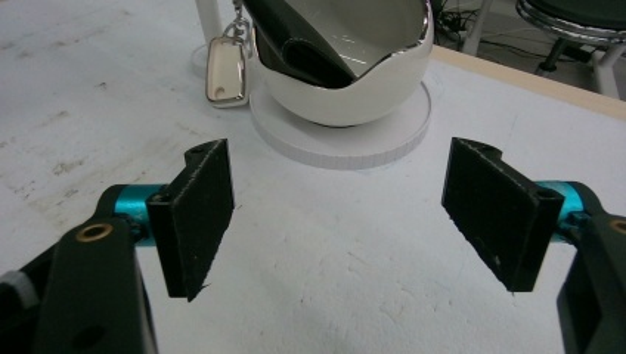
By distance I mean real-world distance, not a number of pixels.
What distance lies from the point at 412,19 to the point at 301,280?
0.646ft

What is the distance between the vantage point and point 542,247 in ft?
0.246

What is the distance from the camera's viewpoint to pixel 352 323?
0.180 meters

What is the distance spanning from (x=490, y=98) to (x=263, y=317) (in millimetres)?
295

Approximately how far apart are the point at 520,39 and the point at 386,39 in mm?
1890

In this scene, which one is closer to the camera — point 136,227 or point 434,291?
point 136,227

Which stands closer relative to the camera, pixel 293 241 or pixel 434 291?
pixel 434 291

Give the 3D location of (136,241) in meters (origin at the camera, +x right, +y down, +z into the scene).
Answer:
(-0.044, 0.016, 0.081)

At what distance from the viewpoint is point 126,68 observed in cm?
34.7

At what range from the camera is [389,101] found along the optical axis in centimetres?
22.3

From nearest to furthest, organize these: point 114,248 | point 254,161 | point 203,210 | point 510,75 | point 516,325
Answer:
point 114,248
point 203,210
point 516,325
point 254,161
point 510,75

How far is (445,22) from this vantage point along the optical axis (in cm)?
174.5

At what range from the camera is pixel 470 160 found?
9.5cm

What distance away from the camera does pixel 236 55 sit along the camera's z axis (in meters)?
0.316

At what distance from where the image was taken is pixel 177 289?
0.265 feet

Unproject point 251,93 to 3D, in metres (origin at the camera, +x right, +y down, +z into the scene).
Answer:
(-0.056, -0.077, 0.297)

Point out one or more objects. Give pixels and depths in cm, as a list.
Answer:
- white bowl (384, 67): 19.8 cm

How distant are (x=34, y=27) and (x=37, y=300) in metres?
0.500
